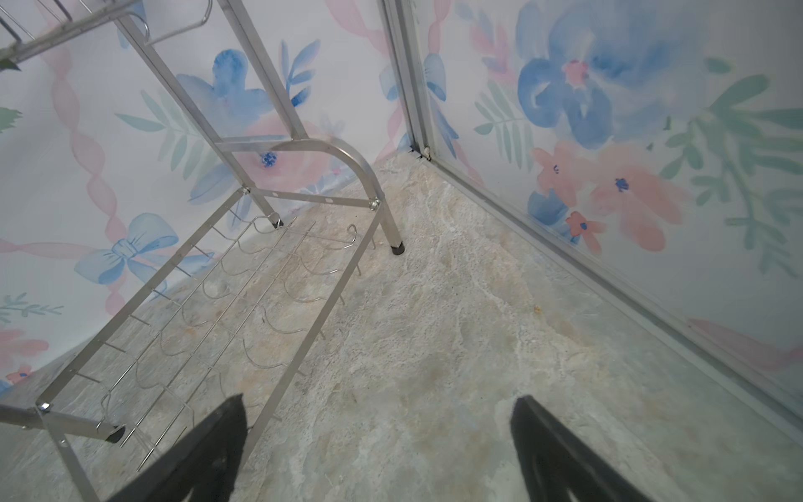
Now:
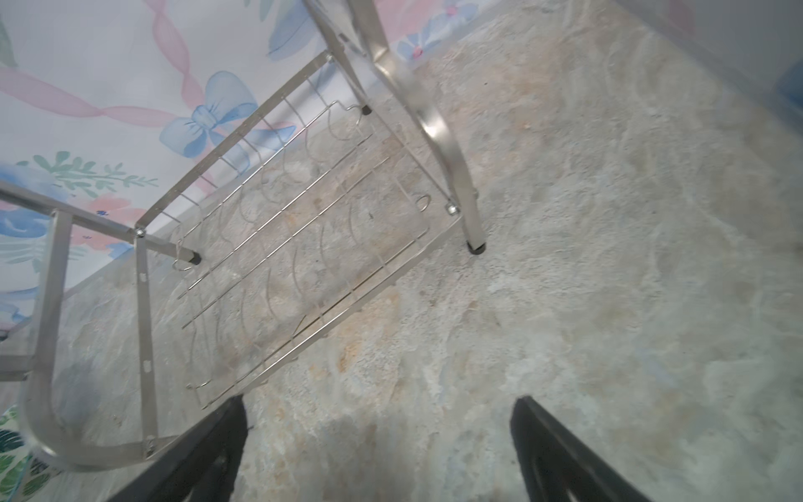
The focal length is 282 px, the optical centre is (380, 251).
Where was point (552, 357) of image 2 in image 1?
[394, 423]
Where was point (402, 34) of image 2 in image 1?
[302, 186]
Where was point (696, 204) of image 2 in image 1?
[479, 286]
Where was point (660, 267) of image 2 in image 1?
[462, 333]
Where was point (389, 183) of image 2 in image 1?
[281, 292]
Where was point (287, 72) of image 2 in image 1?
[205, 212]
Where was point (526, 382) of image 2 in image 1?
[374, 452]
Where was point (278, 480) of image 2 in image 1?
out of view
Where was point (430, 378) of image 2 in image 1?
[294, 469]
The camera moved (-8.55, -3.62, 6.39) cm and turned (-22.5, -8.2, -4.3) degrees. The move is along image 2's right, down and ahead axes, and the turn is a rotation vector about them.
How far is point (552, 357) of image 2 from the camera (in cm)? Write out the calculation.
In image 1: (394, 423)
Lens distortion: small, but non-square pixels can throw off triangulation
Depth ≈ 21.0 cm
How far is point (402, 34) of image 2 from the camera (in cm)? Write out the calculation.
In image 1: (302, 186)
Lens distortion: small, but non-square pixels can throw off triangulation
Depth ≈ 36.9 cm
